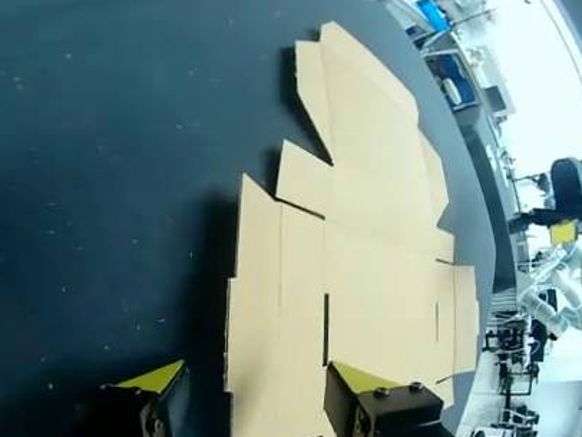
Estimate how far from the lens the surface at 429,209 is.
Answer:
The depth is 13.2 in.
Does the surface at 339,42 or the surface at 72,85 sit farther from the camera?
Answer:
The surface at 339,42 is the more distant one.
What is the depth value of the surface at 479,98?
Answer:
The depth is 124.9 in.
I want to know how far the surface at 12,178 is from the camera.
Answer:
The camera is 3.3 in from the surface at 12,178.
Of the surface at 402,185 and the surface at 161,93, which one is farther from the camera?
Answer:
The surface at 402,185 is further.
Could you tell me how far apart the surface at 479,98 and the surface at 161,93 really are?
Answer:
Roughly 167.8 in.
